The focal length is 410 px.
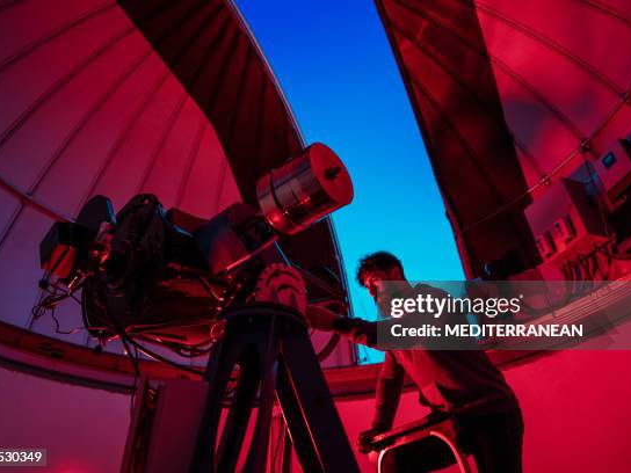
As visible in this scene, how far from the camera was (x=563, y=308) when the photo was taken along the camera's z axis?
17.0 ft

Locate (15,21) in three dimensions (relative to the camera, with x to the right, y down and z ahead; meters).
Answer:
(-4.64, -3.33, 6.37)

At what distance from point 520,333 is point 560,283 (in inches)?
36.0

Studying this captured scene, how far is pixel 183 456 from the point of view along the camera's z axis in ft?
3.64

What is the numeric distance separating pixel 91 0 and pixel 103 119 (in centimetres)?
195

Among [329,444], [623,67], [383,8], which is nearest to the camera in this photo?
[329,444]

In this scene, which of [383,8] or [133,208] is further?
[383,8]

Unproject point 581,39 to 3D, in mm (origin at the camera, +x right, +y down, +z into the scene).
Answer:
(3941, -2911, 6140)

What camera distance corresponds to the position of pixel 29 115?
682 cm

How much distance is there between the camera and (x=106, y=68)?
7.51 m

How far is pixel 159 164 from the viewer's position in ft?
27.2

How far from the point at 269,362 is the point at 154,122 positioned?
8050 mm

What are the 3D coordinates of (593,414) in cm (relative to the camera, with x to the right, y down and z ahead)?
(311, 199, 464)

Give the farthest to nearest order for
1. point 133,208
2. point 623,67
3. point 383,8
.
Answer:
point 383,8 > point 623,67 > point 133,208

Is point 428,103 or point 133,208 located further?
point 428,103

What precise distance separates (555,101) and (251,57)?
5652 millimetres

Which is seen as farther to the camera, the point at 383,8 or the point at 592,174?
the point at 383,8

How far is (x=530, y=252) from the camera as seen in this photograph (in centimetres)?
716

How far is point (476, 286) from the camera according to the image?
593 centimetres

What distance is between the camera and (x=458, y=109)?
7.85 metres

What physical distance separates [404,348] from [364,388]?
14.1 ft

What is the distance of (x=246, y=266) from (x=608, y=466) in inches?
190

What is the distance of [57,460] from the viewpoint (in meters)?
5.58
